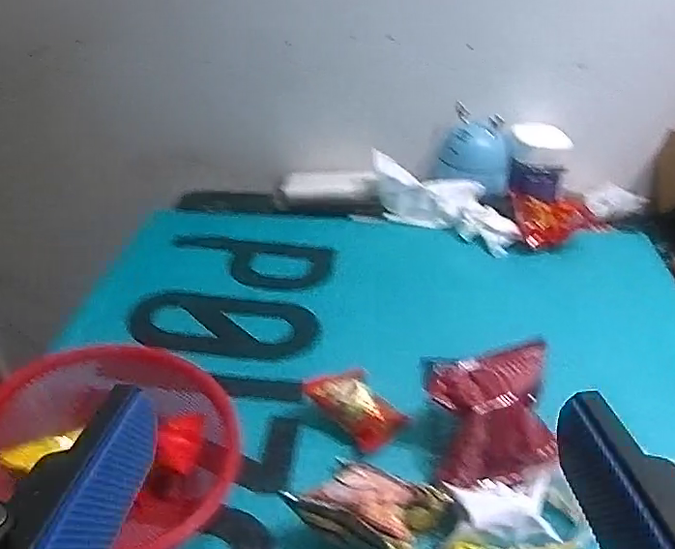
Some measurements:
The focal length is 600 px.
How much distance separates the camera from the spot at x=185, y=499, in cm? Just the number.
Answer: 35.6
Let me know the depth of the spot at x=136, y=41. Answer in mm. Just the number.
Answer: 666
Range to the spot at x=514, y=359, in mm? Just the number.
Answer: 385
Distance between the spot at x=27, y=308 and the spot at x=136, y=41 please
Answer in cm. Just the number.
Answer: 51.4
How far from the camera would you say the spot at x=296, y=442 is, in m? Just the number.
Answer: 0.406
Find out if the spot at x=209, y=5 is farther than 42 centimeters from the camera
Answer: Yes.
